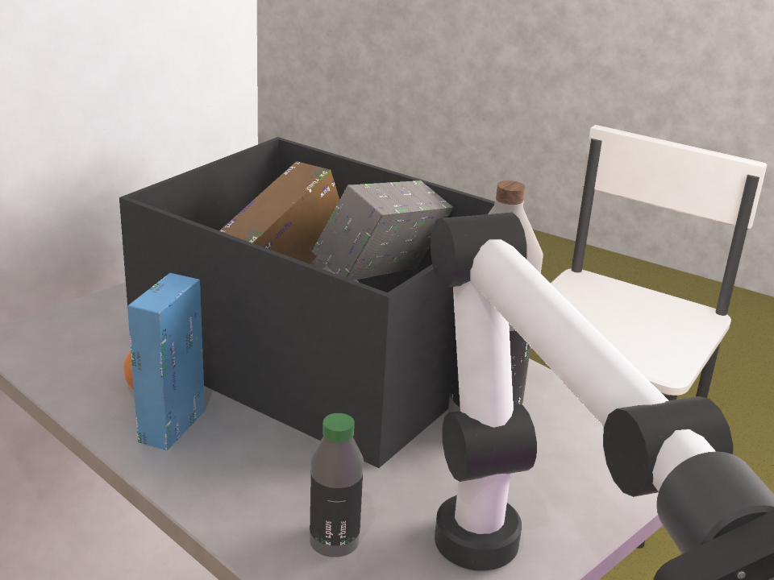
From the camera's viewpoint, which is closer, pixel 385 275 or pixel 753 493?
pixel 753 493

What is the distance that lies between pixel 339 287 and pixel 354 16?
3.188 m

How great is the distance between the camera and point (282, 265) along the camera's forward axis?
1118 mm

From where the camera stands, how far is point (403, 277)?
1412 mm

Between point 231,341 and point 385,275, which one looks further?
point 385,275

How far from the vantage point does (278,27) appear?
4.292 meters

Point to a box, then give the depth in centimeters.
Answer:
(167,359), 111.1 centimeters

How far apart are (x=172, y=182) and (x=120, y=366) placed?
24.6 centimetres

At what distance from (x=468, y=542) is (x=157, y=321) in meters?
0.397

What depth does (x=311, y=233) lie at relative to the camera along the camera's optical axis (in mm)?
1315

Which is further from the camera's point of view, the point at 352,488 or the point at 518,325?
the point at 352,488

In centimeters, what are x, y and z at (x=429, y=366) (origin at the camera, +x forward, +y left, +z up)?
(117.6, -4.9, -8.8)

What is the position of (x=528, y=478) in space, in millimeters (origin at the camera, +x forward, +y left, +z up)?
(1147, -160, -213)

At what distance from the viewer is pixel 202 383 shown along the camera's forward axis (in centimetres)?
120.7

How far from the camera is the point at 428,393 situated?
1198mm

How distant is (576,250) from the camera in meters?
2.616

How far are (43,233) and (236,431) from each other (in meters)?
0.475

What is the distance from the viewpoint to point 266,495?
1.096m
